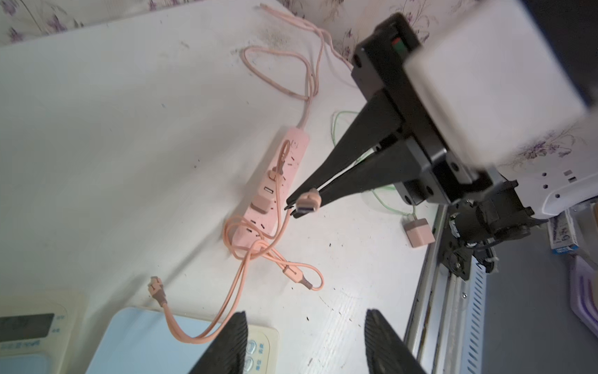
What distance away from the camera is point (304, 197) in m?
0.150

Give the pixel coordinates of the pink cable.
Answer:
(194,341)

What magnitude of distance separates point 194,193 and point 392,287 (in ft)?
1.124

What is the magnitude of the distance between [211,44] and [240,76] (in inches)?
3.70

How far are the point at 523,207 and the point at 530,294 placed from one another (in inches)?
10.29

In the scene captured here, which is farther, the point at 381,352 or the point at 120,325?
the point at 120,325

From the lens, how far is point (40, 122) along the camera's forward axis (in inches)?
12.43

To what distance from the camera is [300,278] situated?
307 millimetres

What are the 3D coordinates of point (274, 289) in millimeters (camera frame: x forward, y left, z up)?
(320, 33, -131)

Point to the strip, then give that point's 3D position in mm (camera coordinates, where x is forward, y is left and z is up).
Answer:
[296, 143], at (414, 5, 72)

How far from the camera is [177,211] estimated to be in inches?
12.70

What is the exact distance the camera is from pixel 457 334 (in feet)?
1.252

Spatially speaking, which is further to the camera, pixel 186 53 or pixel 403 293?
pixel 186 53

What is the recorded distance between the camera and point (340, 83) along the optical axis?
0.598 metres

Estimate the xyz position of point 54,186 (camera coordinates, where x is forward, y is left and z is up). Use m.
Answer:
(0.288, 0.288, 0.000)

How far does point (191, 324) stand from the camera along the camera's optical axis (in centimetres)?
24.8

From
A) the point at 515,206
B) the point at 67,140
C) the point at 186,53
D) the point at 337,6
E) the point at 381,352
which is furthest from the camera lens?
the point at 337,6

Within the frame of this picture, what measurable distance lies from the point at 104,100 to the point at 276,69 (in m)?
0.322

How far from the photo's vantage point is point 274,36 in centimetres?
59.2
